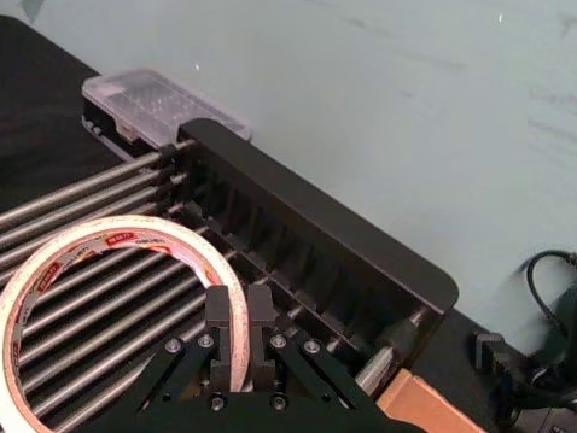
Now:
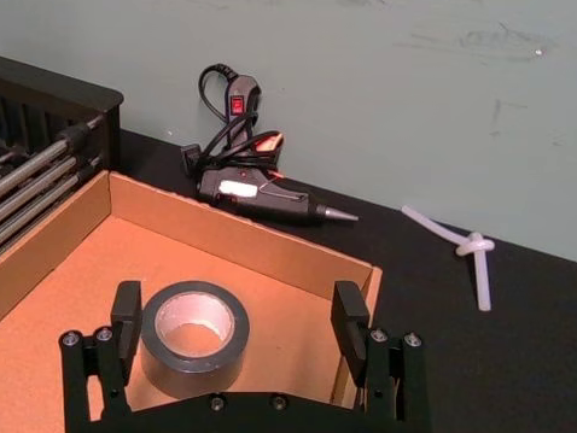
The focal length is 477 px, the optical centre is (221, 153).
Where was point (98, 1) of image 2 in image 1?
[412, 122]
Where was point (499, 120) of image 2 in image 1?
out of view
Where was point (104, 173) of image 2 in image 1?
[406, 376]
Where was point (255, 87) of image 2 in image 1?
out of view
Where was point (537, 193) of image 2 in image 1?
out of view
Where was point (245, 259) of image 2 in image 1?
out of view
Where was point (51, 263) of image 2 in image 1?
out of view
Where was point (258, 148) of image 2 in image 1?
out of view
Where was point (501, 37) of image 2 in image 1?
out of view
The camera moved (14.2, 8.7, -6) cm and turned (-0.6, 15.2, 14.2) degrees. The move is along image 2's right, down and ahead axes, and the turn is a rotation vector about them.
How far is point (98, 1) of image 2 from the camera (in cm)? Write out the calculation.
In image 1: (412, 122)
Lens distortion: small
Without the rotation = (412, 122) rotated by (0.6, -15.2, -14.2) degrees = (265, 91)
Parallax in x = 265 - 98 = 167 px
Pixels from centre = 265 - 221 = 44 px
Depth = (focal length * move right - pixels from centre * move ahead) / parallax = (477 * 14.2 - 44 * (-6)) / 167 = (6773.4 - (-264)) / 167 = 7037.4 / 167 = 42.1 cm
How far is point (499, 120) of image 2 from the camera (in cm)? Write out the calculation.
In image 1: out of view, so can't triangulate
Depth by eye: about 32.5 cm
